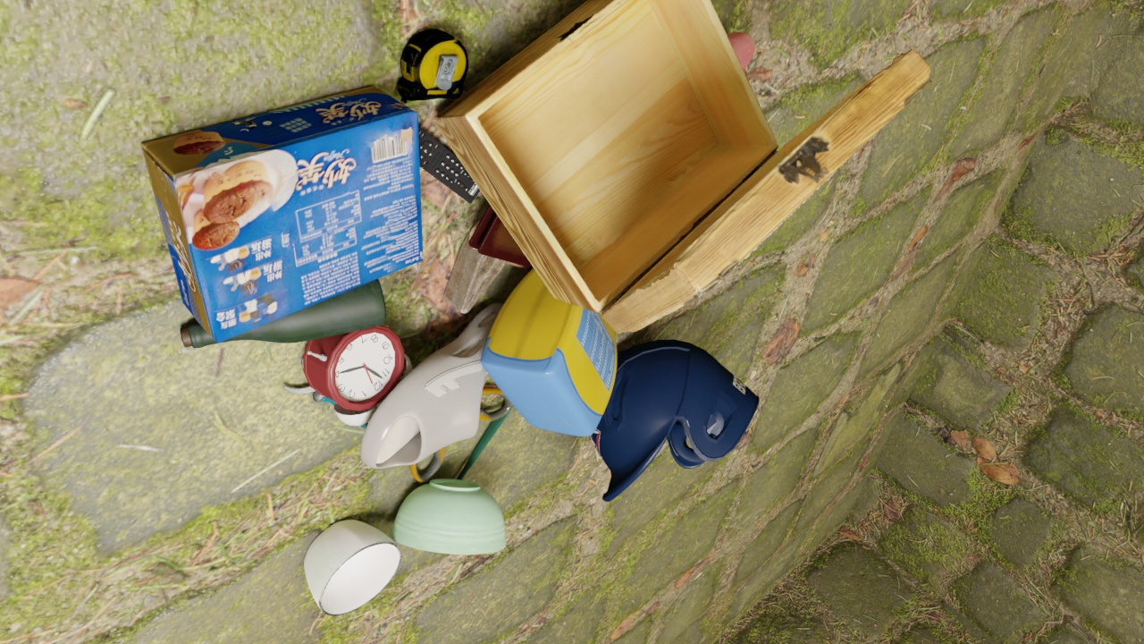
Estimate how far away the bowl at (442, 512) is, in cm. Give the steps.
Edge pixels: (393, 521), (504, 520)
Actual size parallel to the image plane: about 14.4 cm
Apparent size = sqrt((504 - 393)^2 + (521 - 520)^2) = 111 px
Focal length: about 820 px
Distance from the camera = focal length * actual size / apparent size = 820 * 14.4 / 111 = 106.4 cm
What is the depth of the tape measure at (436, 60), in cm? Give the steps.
Edge pixels: (431, 28), (431, 99)
Actual size parallel to the image plane: about 6.3 cm
Apparent size = 99 - 28 = 71 px
Distance from the camera = focal length * actual size / apparent size = 820 * 6.3 / 71 = 72.8 cm
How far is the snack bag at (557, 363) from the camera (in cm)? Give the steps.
Edge pixels: (493, 322), (609, 401)
Actual size parallel to the image plane: about 16.3 cm
Apparent size = sqrt((609 - 493)^2 + (401 - 322)^2) = 140 px
Distance from the camera = focal length * actual size / apparent size = 820 * 16.3 / 140 = 95.5 cm
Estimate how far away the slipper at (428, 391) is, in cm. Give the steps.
Edge pixels: (500, 304), (365, 464)
Actual size parallel to the image plane: about 23.4 cm
Apparent size = sqrt((500 - 365)^2 + (464 - 304)^2) = 209 px
Distance from the camera = focal length * actual size / apparent size = 820 * 23.4 / 209 = 91.8 cm
